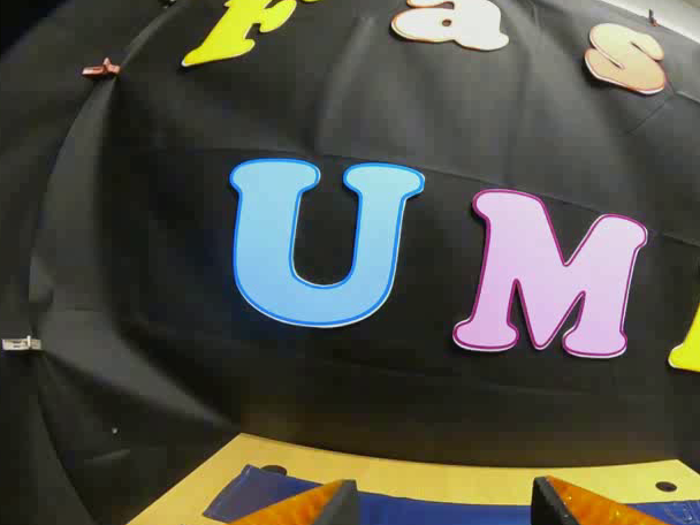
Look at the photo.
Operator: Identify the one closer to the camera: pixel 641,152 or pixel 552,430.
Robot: pixel 641,152
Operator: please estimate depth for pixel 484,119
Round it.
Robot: about 21 in
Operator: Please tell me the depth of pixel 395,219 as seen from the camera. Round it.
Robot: about 23 in
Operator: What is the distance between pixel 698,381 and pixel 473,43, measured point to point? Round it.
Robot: about 36 in
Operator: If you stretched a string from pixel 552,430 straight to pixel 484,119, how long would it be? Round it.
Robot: about 27 in
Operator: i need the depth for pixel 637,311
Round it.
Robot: about 20 in
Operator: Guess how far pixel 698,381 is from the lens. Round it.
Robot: about 19 in
